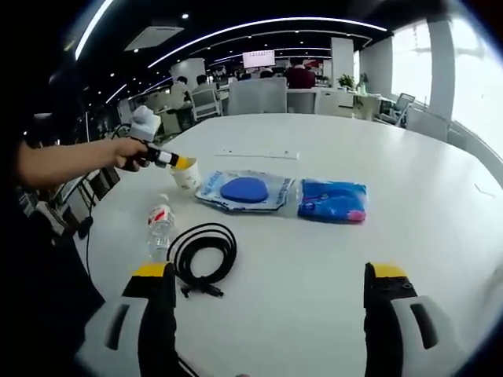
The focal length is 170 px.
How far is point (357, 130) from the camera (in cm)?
70.0
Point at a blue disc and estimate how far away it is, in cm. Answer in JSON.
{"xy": [241, 190], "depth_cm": 37.5}
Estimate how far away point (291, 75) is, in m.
2.062
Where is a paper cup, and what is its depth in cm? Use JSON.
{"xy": [187, 178], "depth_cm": 36.1}
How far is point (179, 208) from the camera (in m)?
0.369
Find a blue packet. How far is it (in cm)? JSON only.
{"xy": [334, 202], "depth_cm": 29.5}
